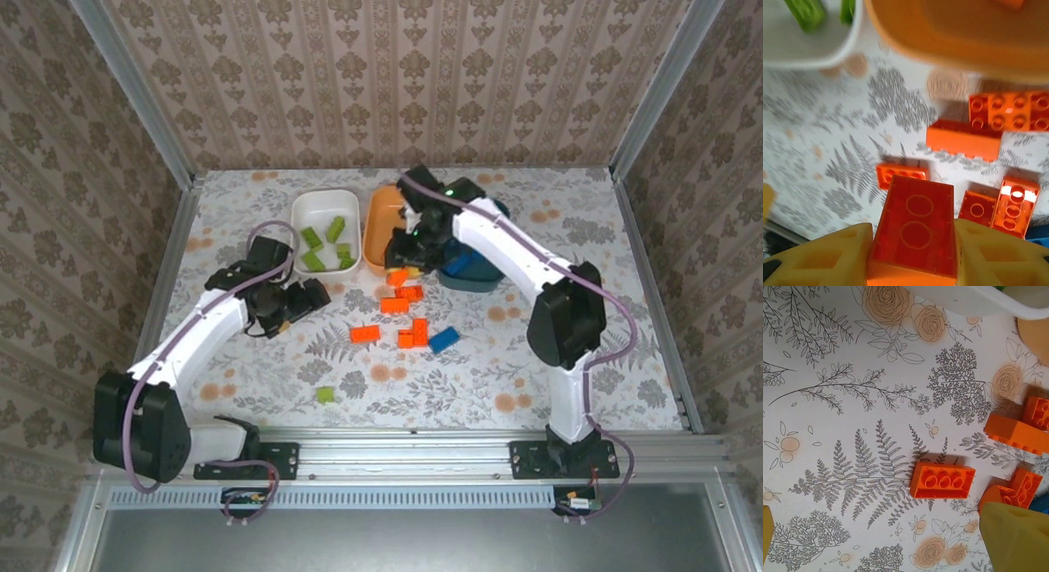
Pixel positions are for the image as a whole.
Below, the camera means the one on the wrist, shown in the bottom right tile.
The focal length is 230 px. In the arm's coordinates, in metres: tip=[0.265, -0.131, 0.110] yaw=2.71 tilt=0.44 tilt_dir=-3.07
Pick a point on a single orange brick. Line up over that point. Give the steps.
Single orange brick: pixel (942, 480)
Going straight down, the gripper lands at: (827, 446)
Gap right in the picture: about 0.105 m
Gap up in the picture: about -0.045 m
Picture right, in the arm's axes = (cos(yaw), sin(yaw)) = (cos(2.71), sin(2.71)) = (-0.908, 0.418)
Picture up, in the arm's axes = (-sin(yaw), cos(yaw)) = (-0.418, -0.908)
Move = gap right * picture right + gap up * picture up = 0.105 * (-0.908, 0.418) + (-0.045) * (-0.418, -0.908) = (-0.077, 0.085) m
New position = tip + move = (0.265, -0.131) + (-0.077, 0.085) = (0.188, -0.046) m
Distance to move = sqrt((-0.077)^2 + 0.085^2) = 0.115 m
Lined up before the move (within 0.02 m)? 0.115 >= 0.02, so no
